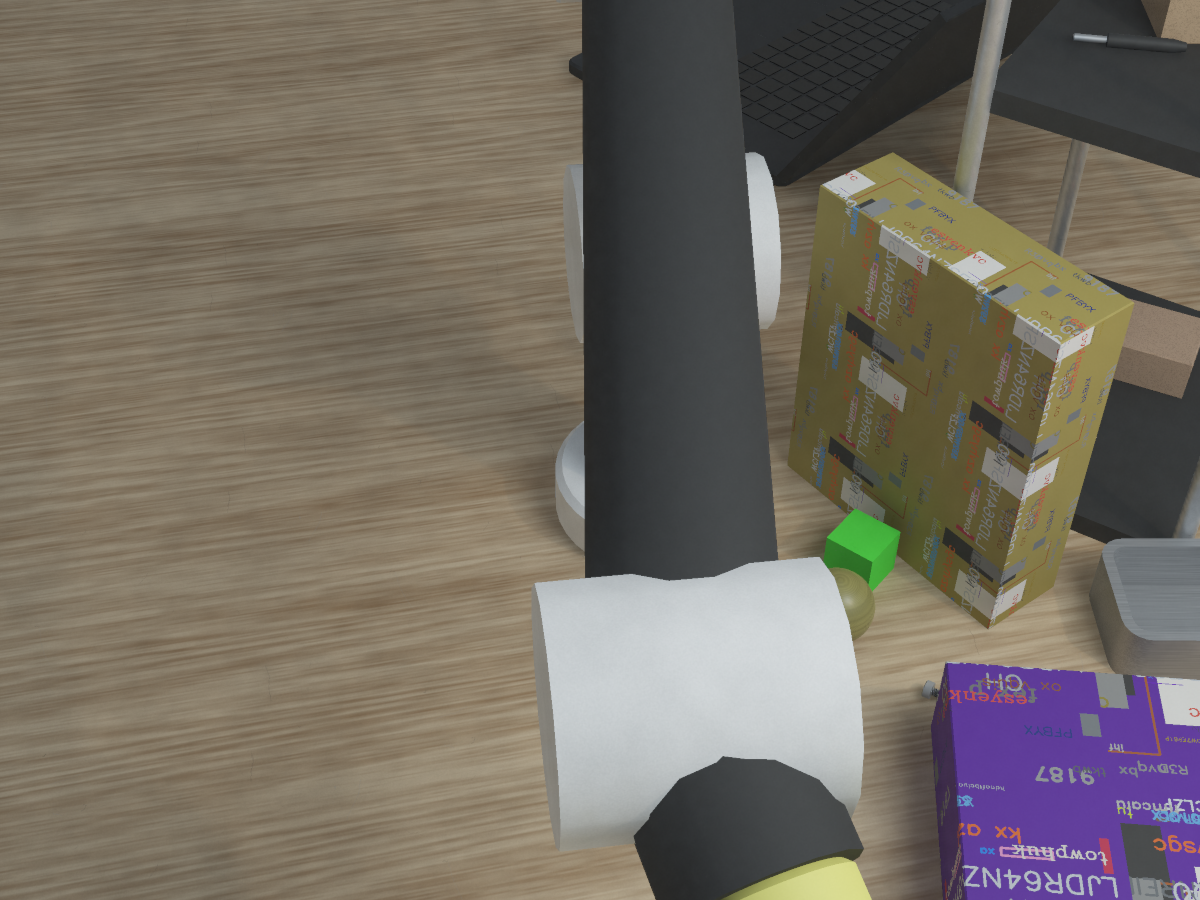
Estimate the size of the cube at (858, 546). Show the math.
Physical size ≈ 4.1 cm
Edges: (832, 532), (893, 565)
Apparent size = √((893 - 832)² + (565 - 532)²) = 69 px
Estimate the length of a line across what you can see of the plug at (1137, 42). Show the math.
Physical size ≈ 5.8 cm
Edges: (1073, 36), (1186, 47)
Apparent size = √((1186 - 1073)² + (47 - 36)²) = 114 px
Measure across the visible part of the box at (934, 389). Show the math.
Physical size ≈ 17.9 cm
Edges: (801, 351), (1096, 435)
Apparent size = √((1096 - 801)² + (435 - 351)²) = 307 px
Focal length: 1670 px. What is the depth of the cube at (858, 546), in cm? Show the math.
Depth = focal length · physical size / apparent size = 1670 · 4.1 / 69 = 99.2 cm
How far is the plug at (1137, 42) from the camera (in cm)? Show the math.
Depth = focal length · physical size / apparent size = 1670 · 5.8 / 114 = 85.0 cm
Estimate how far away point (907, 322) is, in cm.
88.9
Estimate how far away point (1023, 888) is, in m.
0.759
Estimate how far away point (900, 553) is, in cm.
98.3
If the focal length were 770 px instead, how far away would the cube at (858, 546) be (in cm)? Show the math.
Depth = focal length · physical size / apparent size = 770 · 4.1 / 69 = 45.8 cm
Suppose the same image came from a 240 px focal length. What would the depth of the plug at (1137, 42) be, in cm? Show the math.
Depth = focal length · physical size / apparent size = 240 · 5.8 / 114 = 12.2 cm
